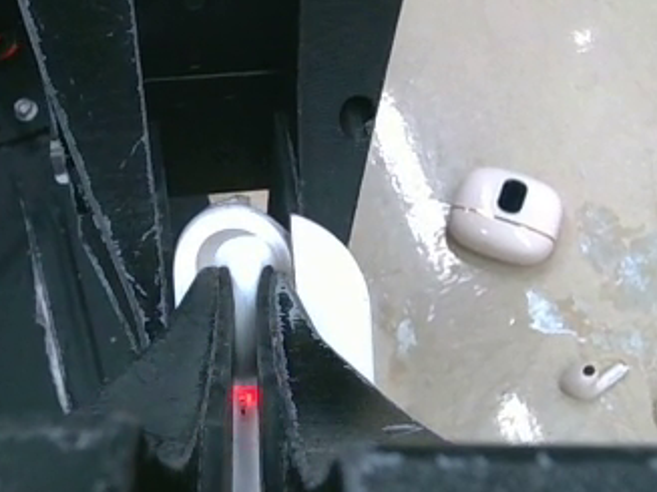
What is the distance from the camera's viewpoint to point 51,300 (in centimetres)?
41.5

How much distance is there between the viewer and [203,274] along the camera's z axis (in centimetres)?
13.6

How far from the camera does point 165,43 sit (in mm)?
168

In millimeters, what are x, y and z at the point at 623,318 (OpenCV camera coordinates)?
(143, 35, 402)

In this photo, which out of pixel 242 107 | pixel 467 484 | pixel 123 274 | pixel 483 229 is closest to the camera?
pixel 467 484

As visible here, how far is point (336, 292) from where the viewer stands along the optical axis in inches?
6.06

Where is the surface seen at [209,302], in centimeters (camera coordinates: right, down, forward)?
(-1.8, 0.8, 11.9)

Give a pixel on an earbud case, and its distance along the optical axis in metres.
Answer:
[505, 217], 0.396 metres

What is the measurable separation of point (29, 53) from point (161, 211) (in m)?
0.350

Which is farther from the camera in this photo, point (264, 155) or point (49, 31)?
point (264, 155)

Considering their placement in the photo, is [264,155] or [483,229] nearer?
[264,155]

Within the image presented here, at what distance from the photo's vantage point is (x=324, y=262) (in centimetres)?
15.6

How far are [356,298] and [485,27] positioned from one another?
1.125 feet

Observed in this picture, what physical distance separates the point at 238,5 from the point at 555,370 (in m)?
0.289

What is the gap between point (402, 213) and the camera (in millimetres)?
426

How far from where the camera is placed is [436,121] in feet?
1.448

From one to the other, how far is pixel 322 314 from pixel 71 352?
291 mm

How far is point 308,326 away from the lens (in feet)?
0.364
